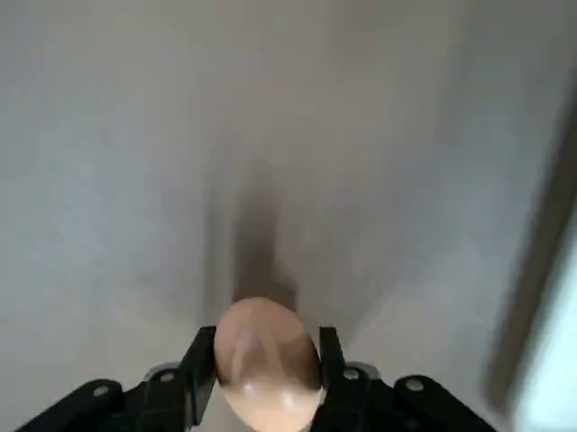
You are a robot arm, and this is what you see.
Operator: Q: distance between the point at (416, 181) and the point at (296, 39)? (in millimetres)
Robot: 81
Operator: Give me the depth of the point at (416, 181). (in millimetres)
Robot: 160
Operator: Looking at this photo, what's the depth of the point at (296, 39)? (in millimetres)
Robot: 140
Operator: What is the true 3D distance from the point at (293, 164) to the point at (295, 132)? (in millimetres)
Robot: 14
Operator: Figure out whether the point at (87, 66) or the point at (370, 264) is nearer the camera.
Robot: point at (87, 66)
